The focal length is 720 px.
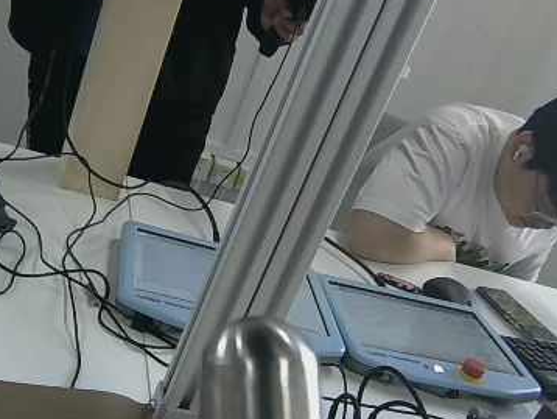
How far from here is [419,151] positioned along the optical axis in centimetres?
134.6

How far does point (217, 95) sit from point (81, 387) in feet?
2.93

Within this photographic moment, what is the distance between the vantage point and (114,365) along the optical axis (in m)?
0.78

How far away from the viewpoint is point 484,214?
1425 mm

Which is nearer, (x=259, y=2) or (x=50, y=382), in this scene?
(x=50, y=382)

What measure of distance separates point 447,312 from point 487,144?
37.0cm

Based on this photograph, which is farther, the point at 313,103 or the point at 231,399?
the point at 313,103

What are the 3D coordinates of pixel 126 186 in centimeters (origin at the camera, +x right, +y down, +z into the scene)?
(-25.1, -3.9, 118.5)

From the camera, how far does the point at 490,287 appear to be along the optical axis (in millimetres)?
1430

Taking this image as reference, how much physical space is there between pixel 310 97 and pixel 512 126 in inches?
41.14

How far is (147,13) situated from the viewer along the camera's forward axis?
1013mm

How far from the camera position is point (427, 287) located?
1.26 metres

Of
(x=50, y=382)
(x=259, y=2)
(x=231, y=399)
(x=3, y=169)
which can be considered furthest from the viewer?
(x=259, y=2)

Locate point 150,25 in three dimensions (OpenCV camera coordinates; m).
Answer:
(-0.182, -0.261, 1.022)

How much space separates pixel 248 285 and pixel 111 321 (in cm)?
38.4

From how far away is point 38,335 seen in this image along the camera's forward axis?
0.77 meters

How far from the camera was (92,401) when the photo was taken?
1.794 feet

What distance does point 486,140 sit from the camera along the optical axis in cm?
136.8

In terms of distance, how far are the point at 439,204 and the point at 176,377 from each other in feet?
2.92

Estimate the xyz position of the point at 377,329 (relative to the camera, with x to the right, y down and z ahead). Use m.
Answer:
(0.136, 0.167, 1.016)

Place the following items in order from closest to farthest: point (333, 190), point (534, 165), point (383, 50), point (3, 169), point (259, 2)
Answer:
point (383, 50) → point (333, 190) → point (3, 169) → point (534, 165) → point (259, 2)

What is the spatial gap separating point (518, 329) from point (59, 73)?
2.914 feet

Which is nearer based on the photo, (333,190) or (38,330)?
(333,190)
